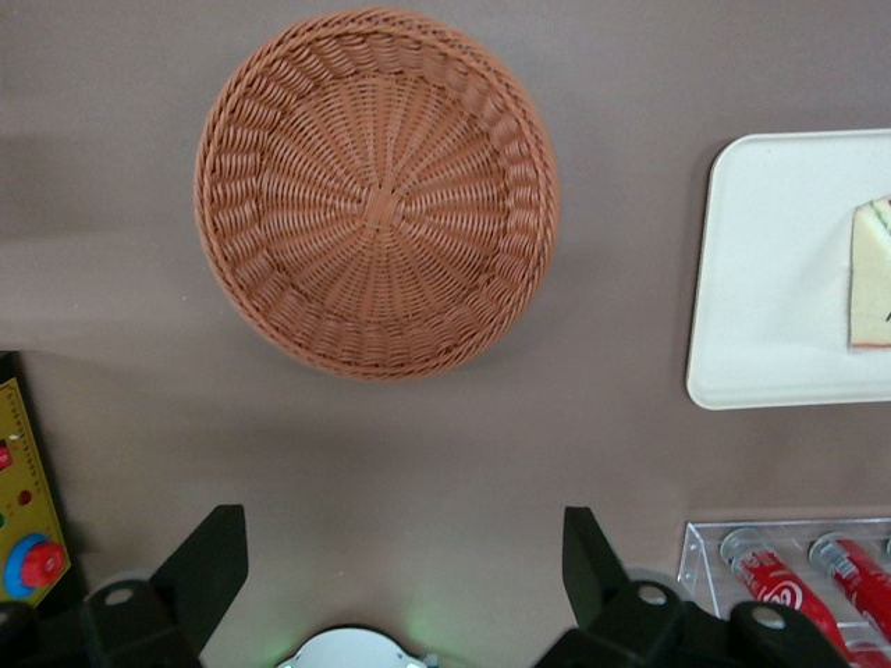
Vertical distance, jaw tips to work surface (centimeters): 36.4
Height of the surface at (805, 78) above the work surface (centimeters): 0.0
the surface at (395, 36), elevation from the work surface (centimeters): 5.5
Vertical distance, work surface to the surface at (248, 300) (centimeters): 5.2
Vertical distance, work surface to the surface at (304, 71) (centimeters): 3.5
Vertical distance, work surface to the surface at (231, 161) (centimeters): 4.0
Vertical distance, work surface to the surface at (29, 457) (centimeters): 2.8
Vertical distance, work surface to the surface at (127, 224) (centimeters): 0.0
